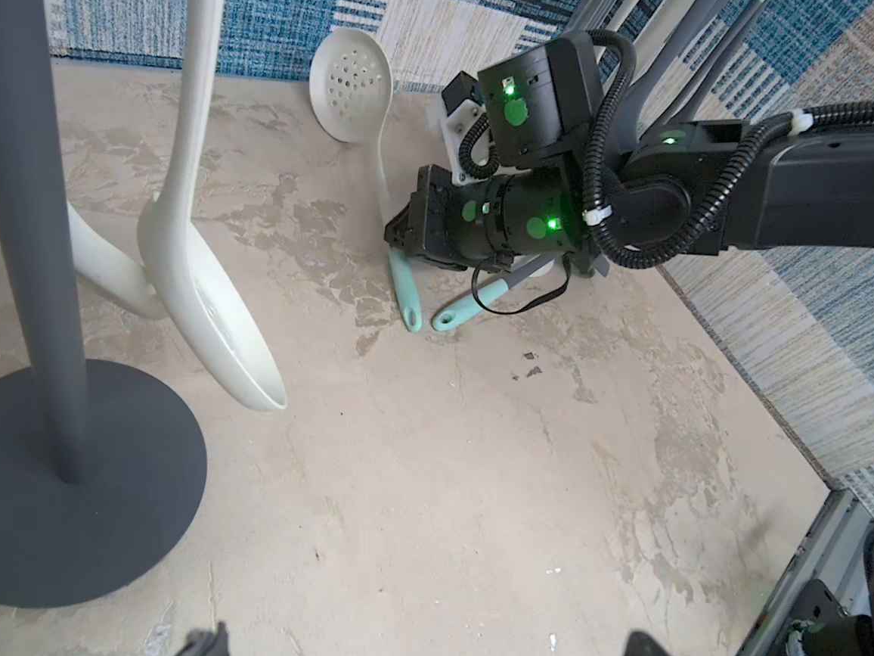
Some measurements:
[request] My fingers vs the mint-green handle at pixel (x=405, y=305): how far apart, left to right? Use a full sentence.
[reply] Seen from the wrist camera, the mint-green handle at pixel (x=405, y=305) is offset from the fingertips by 0.017 metres left.
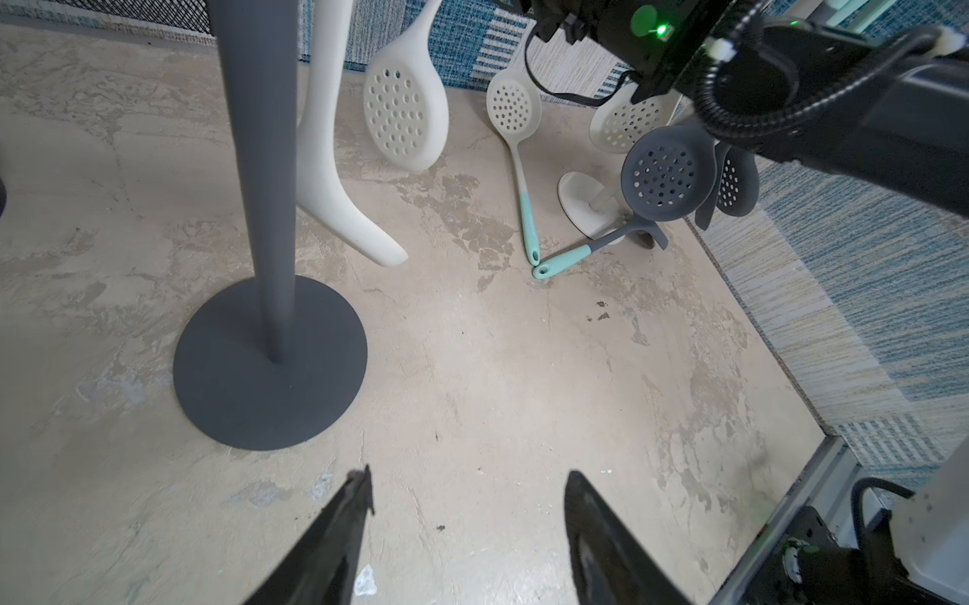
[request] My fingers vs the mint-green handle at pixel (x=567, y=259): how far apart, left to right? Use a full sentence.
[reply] Seen from the wrist camera, the mint-green handle at pixel (x=567, y=259) is offset from the fingertips by 0.135 metres right.
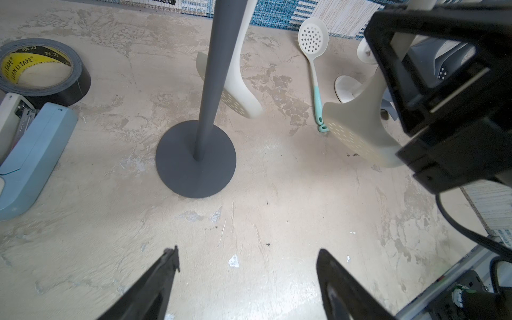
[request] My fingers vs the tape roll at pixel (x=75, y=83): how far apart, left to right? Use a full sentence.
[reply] Seen from the wrist camera, the tape roll at pixel (x=75, y=83) is offset from the fingertips by 0.261 metres left.
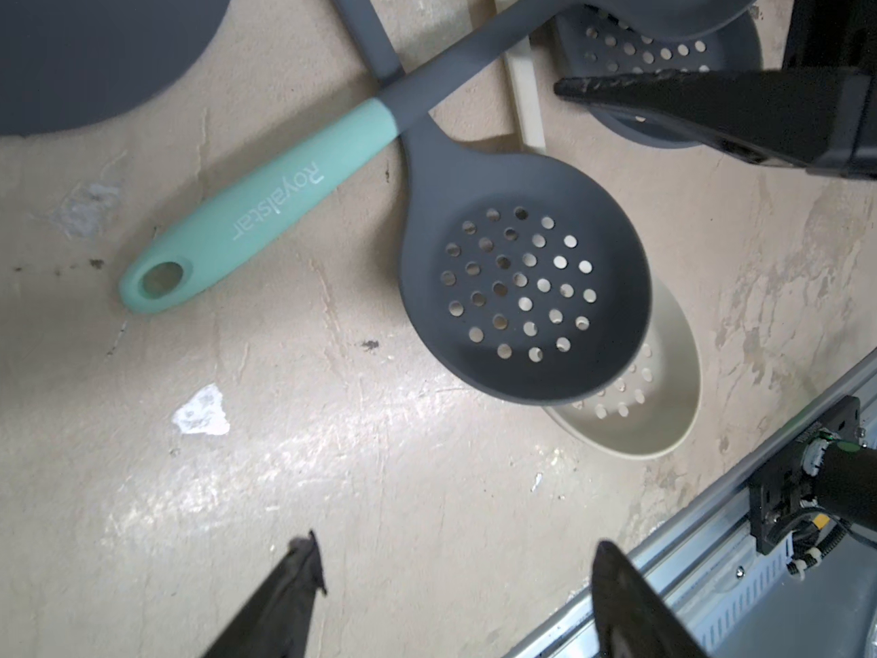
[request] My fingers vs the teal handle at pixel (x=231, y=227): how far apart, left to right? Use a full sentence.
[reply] Seen from the wrist camera, the teal handle at pixel (x=231, y=227) is offset from the fingertips by 0.070 metres left.
